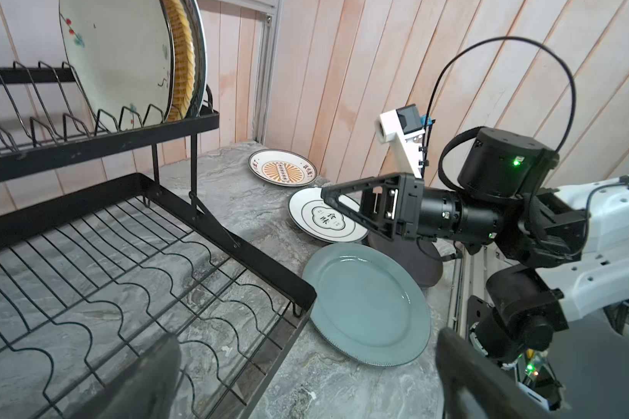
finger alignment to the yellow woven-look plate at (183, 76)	13.3 cm left, 7.1 cm up.
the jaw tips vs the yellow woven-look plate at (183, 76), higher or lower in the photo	Lower.
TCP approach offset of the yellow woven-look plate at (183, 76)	25.0 cm.
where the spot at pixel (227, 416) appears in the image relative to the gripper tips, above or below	Below.
